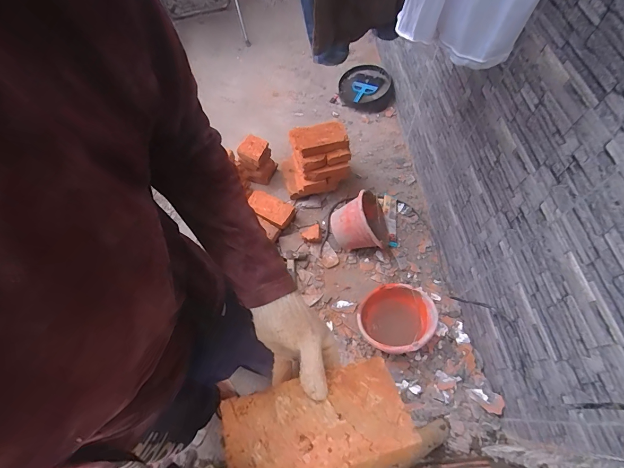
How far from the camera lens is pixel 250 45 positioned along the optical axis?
209.8 centimetres

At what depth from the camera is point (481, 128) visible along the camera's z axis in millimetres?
1007

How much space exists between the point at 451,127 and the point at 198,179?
3.514 ft

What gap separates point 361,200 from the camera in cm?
125.5

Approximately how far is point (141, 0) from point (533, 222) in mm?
907

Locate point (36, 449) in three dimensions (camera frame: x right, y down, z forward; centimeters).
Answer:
(-16.9, 13.2, 20.6)

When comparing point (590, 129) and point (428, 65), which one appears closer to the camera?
point (590, 129)

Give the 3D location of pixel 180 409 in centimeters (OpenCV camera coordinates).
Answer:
(-26.1, 34.9, 67.0)

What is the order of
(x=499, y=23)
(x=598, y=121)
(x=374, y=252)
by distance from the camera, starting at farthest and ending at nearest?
(x=374, y=252) → (x=499, y=23) → (x=598, y=121)

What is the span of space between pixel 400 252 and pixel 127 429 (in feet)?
3.747

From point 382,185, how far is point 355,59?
926 mm

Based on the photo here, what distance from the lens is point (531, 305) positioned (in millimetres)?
857

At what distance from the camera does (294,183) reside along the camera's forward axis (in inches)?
60.00

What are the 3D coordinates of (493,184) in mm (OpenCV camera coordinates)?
(521, -141, 965)

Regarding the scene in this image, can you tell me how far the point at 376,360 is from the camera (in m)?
0.395

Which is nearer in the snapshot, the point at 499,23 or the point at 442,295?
the point at 499,23

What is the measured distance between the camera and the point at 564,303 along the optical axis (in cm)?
75.0

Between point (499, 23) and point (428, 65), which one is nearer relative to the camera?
point (499, 23)

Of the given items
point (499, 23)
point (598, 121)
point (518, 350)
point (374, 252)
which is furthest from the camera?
point (374, 252)

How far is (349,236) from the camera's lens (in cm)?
129.2

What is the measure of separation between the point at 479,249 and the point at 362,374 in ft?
2.782

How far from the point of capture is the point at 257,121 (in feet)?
6.046

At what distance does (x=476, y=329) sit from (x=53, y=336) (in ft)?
3.995
